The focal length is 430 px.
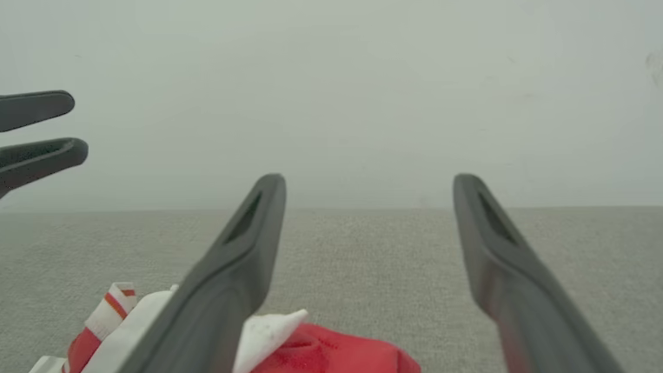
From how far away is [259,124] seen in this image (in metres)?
0.63

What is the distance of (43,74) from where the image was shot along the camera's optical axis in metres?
0.66

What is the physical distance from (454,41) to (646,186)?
1.158 ft

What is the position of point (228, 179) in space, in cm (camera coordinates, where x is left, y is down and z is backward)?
(16.3, -1.2, -68.7)

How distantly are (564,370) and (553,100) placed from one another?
1.860ft

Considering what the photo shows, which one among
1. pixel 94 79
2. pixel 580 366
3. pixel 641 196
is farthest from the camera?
pixel 94 79

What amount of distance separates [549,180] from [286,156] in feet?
1.28

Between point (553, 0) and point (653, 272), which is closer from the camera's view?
point (653, 272)

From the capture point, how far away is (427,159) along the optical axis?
61.1cm

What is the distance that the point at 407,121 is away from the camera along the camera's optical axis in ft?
1.94

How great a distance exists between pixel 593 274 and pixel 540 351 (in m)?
0.31

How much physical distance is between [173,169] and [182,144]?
0.05 m

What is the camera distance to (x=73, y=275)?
389mm

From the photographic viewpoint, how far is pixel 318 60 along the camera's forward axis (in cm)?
57.5

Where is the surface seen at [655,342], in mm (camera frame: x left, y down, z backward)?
(-208, 101, -256)

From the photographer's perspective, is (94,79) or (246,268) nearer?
(246,268)

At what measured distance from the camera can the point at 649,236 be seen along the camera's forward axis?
1.178 feet

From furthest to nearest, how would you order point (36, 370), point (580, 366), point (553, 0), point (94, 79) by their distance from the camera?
point (94, 79)
point (553, 0)
point (36, 370)
point (580, 366)

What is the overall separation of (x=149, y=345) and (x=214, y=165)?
0.63m

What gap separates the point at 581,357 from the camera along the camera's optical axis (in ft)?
0.20

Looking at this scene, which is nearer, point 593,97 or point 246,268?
point 246,268

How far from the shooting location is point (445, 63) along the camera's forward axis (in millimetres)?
546

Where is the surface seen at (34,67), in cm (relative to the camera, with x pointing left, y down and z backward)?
(45.5, -18.3, -66.1)
